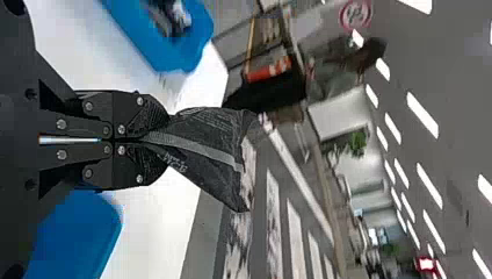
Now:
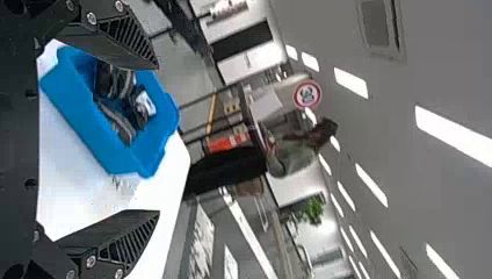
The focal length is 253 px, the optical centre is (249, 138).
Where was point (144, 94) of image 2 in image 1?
[180, 4]
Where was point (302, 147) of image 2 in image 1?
[344, 70]
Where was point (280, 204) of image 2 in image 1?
[321, 136]
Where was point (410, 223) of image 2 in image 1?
[462, 154]
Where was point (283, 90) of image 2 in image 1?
[329, 12]
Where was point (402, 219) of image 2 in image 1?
[453, 150]
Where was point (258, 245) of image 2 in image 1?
[298, 172]
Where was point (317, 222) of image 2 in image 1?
[359, 154]
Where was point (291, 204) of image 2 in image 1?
[334, 137]
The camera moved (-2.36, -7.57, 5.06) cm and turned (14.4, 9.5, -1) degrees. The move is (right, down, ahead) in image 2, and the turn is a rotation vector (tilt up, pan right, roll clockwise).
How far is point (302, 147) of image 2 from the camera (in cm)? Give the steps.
In image 1: (344, 70)
Lens distortion: small
Without the rotation = (344, 70) rotated by (-14.4, -9.5, 1) degrees = (297, 138)
Parallax in y = 138 − 147 = -9 px, too small to triangulate
Depth by eye ≈ 202.3 cm
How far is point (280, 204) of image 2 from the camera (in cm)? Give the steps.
In image 1: (321, 136)
Lens distortion: small
Without the rotation = (321, 136) rotated by (-14.4, -9.5, 1) degrees = (278, 201)
Parallax in y = 201 − 204 = -3 px, too small to triangulate
Depth by eye ≈ 805.9 cm
